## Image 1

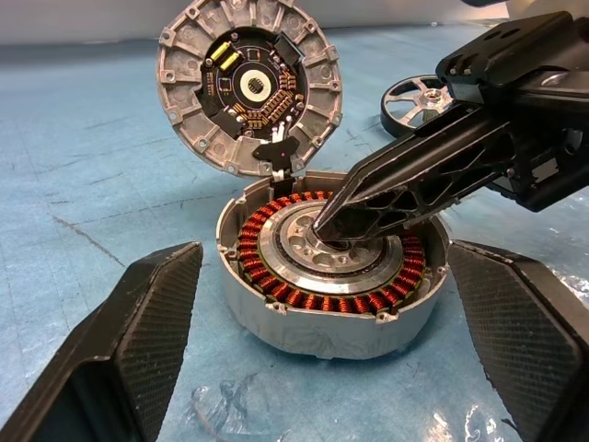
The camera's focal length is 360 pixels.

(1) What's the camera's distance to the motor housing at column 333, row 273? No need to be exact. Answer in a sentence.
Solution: From where the picture was taken, the motor housing at column 333, row 273 is about 0.14 m away.
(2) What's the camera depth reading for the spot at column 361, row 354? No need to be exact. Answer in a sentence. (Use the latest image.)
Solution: The depth of the spot at column 361, row 354 is 0.13 m.
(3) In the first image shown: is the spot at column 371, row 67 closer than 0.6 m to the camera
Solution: yes
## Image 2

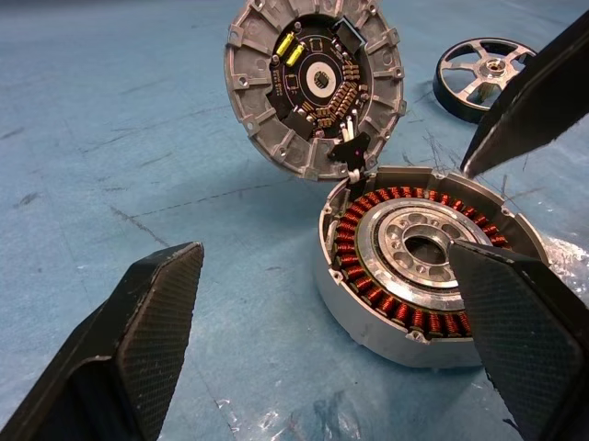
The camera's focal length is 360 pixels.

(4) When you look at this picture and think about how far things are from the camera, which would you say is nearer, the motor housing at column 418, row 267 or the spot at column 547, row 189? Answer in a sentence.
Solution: Depth-wise, of the motor housing at column 418, row 267 and the spot at column 547, row 189, the nearer is the motor housing at column 418, row 267.
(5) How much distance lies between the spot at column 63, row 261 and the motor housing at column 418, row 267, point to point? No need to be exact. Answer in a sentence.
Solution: Measured point to point, the spot at column 63, row 261 and the motor housing at column 418, row 267 are 0.16 m apart.
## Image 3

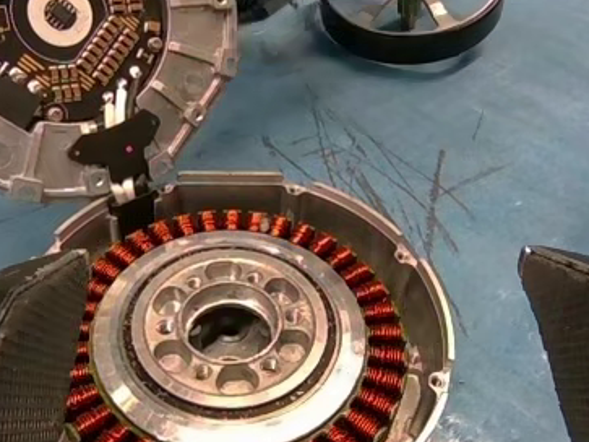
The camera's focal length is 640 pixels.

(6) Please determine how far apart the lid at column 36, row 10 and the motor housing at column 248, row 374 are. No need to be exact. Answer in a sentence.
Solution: The Euclidean distance from the lid at column 36, row 10 to the motor housing at column 248, row 374 measures 0.10 m.
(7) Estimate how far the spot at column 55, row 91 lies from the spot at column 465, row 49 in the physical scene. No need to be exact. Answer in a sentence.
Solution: The vector from the spot at column 465, row 49 to the spot at column 55, row 91 has a length of 0.18 m.
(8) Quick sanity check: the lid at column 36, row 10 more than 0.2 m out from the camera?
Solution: no
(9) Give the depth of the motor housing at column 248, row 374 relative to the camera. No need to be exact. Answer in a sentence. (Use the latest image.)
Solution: The camera sees the motor housing at column 248, row 374 at a depth of 0.13 m.
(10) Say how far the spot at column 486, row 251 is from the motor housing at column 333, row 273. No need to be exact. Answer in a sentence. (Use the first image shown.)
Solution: The straight-line distance between the spot at column 486, row 251 and the motor housing at column 333, row 273 is 0.06 m.
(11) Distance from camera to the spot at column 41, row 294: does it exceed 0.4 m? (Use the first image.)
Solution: no
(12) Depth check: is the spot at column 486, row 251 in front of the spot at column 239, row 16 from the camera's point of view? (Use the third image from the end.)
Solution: yes
